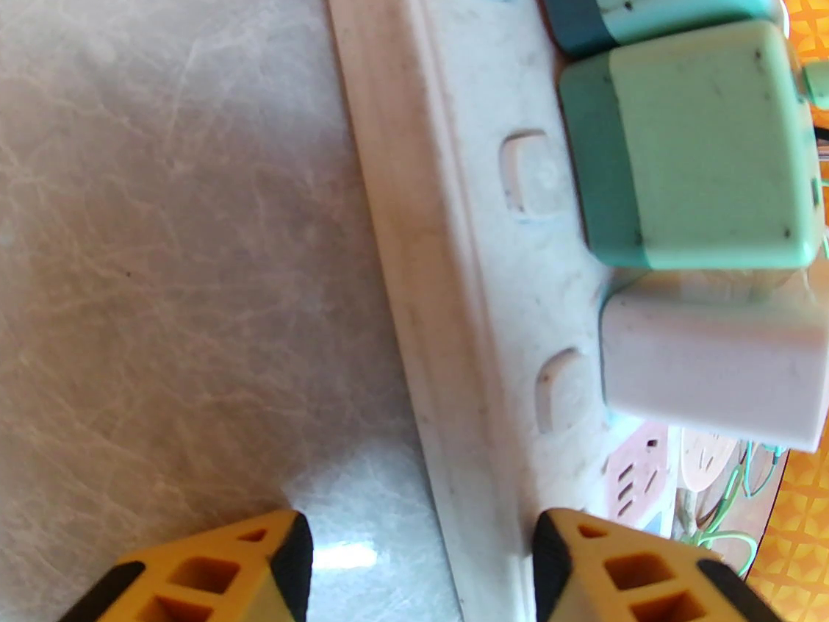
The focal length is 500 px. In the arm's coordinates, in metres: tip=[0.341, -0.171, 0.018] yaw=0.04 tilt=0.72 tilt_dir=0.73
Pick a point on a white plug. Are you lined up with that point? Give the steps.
White plug: at (721, 363)
Where the gripper would land, going straight down: (354, 487)
Gap right in the picture ≈ 0.040 m
Gap up in the picture ≈ 0.031 m
Picture right, in the arm's axes = (cos(yaw), sin(yaw)) = (cos(0.04), sin(0.04)) = (0.999, 0.040)
Picture up, in the arm's axes = (-sin(yaw), cos(yaw)) = (-0.040, 0.999)
Move = gap right · picture right + gap up · picture up = 0.040 · (0.999, 0.040) + 0.031 · (-0.040, 0.999) = (0.039, 0.033) m
Target = tip + move = (0.341, -0.171) + (0.039, 0.033) = (0.380, -0.138) m
Distance to move = √(0.039² + 0.033²) = 0.051 m
Lined up (within 0.02 m)? 0.051 ≥ 0.02, so no
